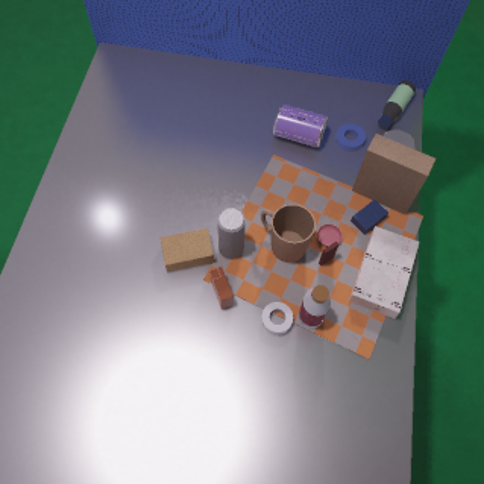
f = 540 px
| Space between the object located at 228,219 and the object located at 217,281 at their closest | 3.9 cm |
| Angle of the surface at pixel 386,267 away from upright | 90° |
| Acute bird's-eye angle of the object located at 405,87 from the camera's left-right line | 57° |
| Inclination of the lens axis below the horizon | 65° |
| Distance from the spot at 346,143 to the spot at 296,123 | 13.1 cm |
